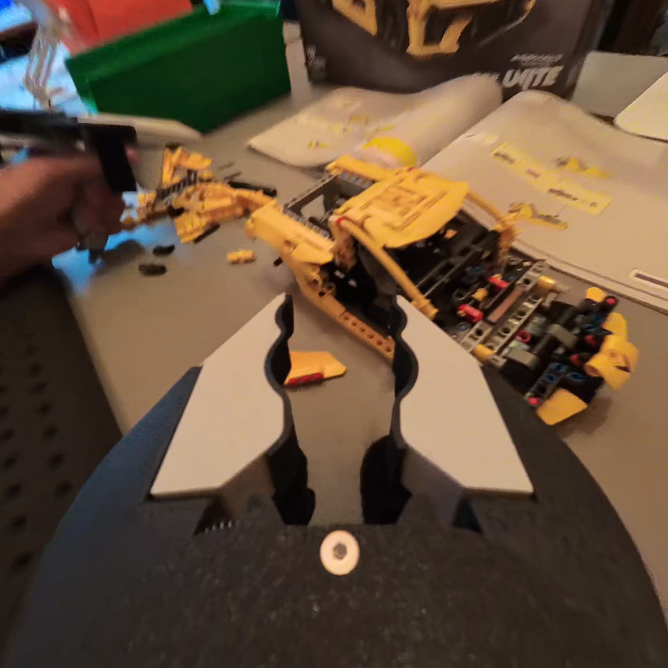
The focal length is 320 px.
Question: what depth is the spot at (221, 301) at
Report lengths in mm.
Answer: 272 mm or so.

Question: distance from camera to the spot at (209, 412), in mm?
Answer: Its depth is about 80 mm.

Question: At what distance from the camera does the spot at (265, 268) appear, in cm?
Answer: 28.6 cm from the camera.

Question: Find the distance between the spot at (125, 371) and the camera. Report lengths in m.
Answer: Around 0.248 m.

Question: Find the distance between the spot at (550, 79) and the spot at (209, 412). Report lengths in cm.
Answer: My estimate is 47.1 cm.

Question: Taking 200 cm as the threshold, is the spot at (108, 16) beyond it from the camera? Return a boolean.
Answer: false

